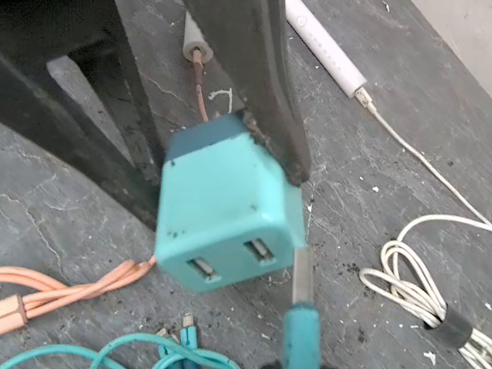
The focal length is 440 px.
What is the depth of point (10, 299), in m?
0.217
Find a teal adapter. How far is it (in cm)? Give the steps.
Position in the image: (232, 209)
Opposite edges: (199, 125), (244, 280)
Span in pixels = sqrt((244 - 199)^2 + (280 - 125)^2) = 161 px
True span: about 4.8 cm
Distance = focal length * true span / span in pixels = 440 * 4.8 / 161 = 13.1 cm
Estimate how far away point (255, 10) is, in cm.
9.7
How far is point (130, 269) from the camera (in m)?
0.258
